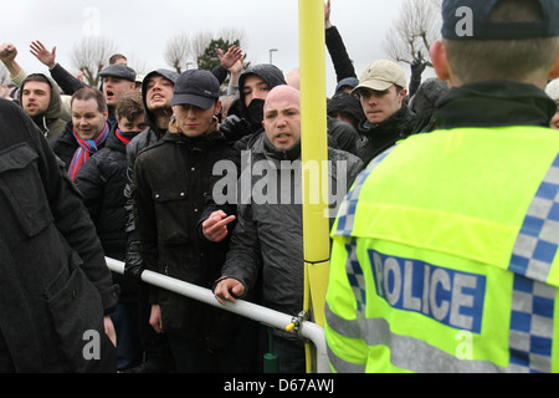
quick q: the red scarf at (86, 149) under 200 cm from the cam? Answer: No
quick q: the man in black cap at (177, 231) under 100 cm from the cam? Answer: No
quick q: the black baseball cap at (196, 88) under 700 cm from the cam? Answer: Yes
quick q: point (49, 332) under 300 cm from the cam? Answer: Yes
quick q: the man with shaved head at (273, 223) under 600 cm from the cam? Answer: Yes
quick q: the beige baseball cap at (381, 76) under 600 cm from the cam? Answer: Yes
